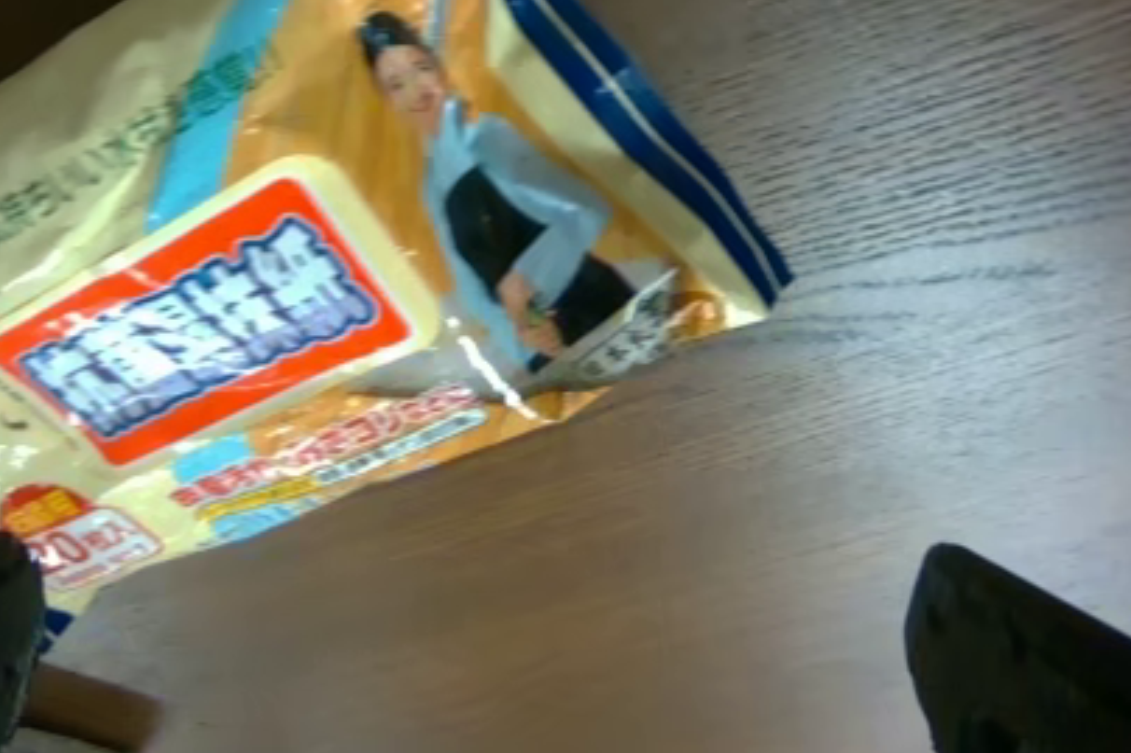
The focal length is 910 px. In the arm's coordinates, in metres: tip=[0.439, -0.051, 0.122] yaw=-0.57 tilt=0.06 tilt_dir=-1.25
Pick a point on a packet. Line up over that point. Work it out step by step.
Packet: at (326, 219)
Going straight down, the gripper lands at: (452, 235)
Offset right in the image ≈ -0.023 m
Offset up in the image ≈ 0.006 m
Image right, in the arm's axes = (cos(yaw), sin(yaw)) = (cos(-0.57), sin(-0.57)) = (0.842, -0.540)
Image up, in the arm's axes = (-sin(yaw), cos(yaw)) = (0.540, 0.842)
Move = offset right * image right + offset up * image up = -0.023 * (0.842, -0.540) + 0.006 * (0.540, 0.842) = (-0.016, 0.017) m
New position = tip + move = (0.439, -0.051) + (-0.016, 0.017) = (0.423, -0.034) m
Distance to move = sqrt((-0.016)^2 + 0.017^2) = 0.023 m
Lined up to begin with (within 0.02 m)? 0.023 >= 0.02, so no
